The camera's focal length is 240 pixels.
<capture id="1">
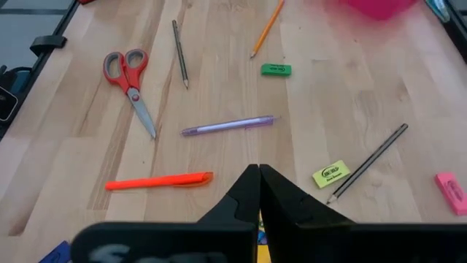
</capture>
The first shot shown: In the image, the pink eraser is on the right.
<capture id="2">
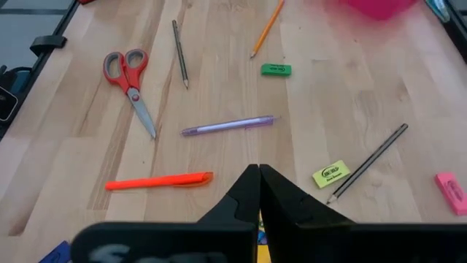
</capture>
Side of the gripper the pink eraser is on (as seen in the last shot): right
